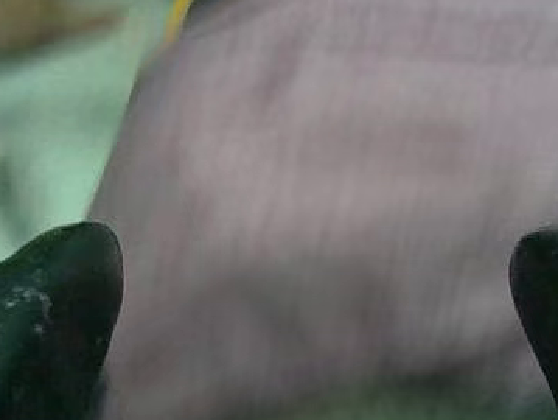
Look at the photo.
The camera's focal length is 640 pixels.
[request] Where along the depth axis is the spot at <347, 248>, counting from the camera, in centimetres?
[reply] 20.5
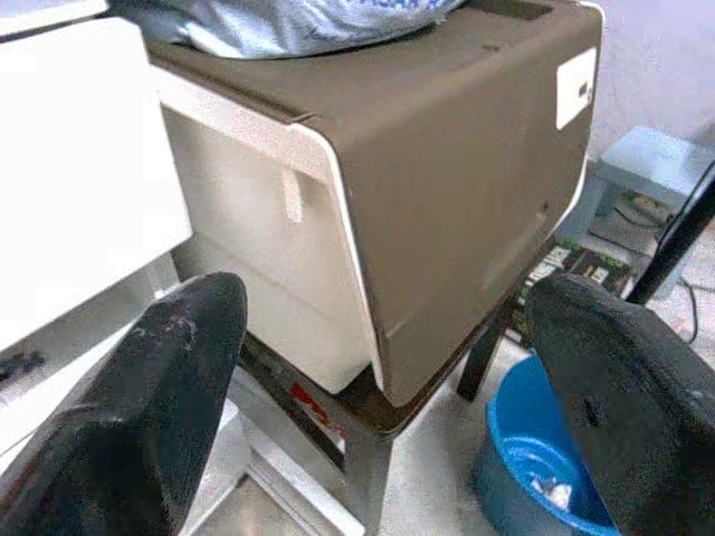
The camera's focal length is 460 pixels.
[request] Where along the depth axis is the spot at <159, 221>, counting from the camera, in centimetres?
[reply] 30.8
